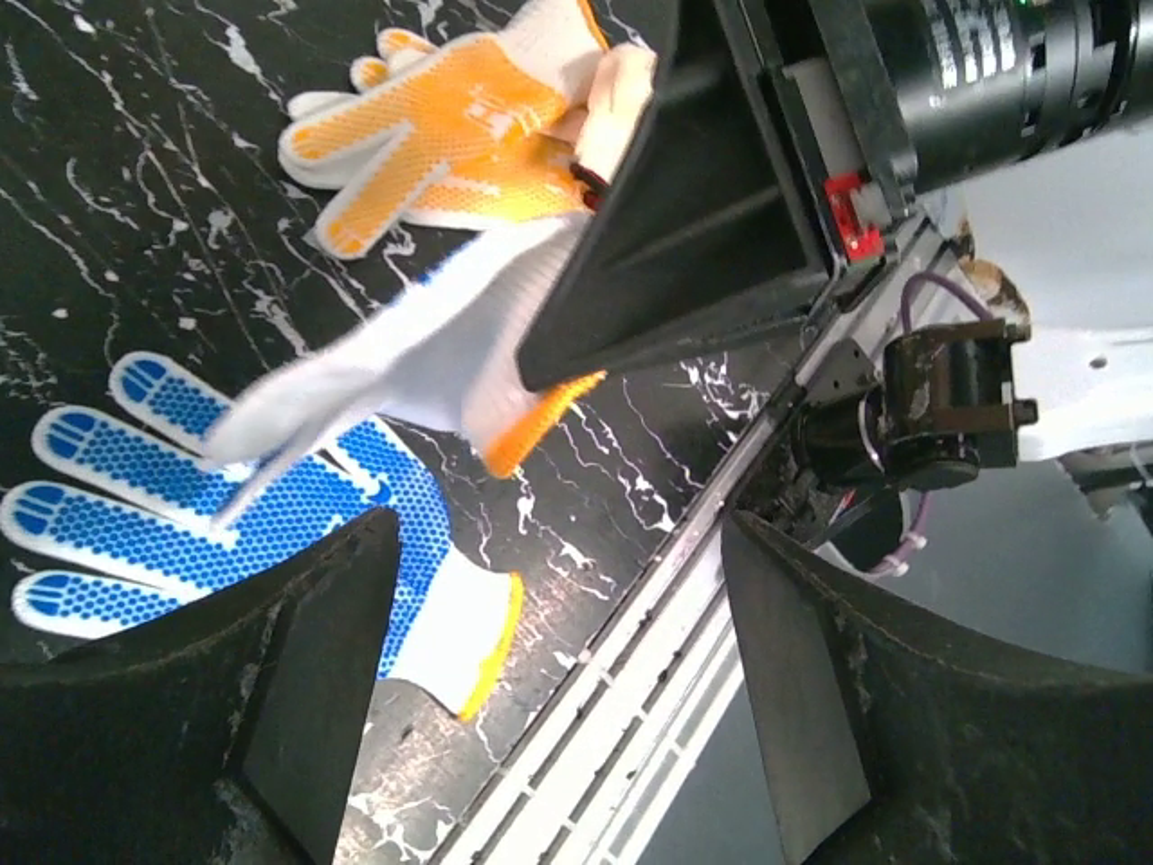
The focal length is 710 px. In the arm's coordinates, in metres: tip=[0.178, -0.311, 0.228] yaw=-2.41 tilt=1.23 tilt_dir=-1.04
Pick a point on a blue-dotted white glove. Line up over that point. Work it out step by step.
Blue-dotted white glove: at (150, 541)
Spot straight below the gripper: (331, 598)
Error right in the image ~ -0.078 m
Error up in the image ~ 0.019 m
Image right, in the arm's axes = (cos(yaw), sin(yaw)) = (cos(-2.41), sin(-2.41)) = (-0.744, -0.668)
Image up, in the arm's axes = (-sin(yaw), cos(yaw)) = (0.668, -0.744)
Move = error right * image right + error up * image up = -0.078 * (-0.744, -0.668) + 0.019 * (0.668, -0.744) = (0.071, 0.038) m
New position = tip + move = (0.178, -0.311) + (0.071, 0.038) = (0.249, -0.273) m
Distance to move = sqrt(0.071**2 + 0.038**2) = 0.081 m
Lined up before the move (within 0.02 m)? 0.081 >= 0.02, so no
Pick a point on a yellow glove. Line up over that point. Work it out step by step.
Yellow glove: at (478, 98)
Spot straight below the gripper: (331, 598)
Error right in the image ~ 0.046 m
Error up in the image ~ 0.284 m
Image right, in the arm's axes = (cos(yaw), sin(yaw)) = (cos(-2.41), sin(-2.41)) = (-0.744, -0.668)
Image up, in the arm's axes = (-sin(yaw), cos(yaw)) = (0.668, -0.744)
Move = error right * image right + error up * image up = 0.046 * (-0.744, -0.668) + 0.284 * (0.668, -0.744) = (0.155, -0.242) m
New position = tip + move = (0.178, -0.311) + (0.155, -0.242) = (0.333, -0.553) m
Distance to move = sqrt(0.155**2 + (-0.242)**2) = 0.287 m
Lined up before the move (within 0.02 m)? 0.287 >= 0.02, so no
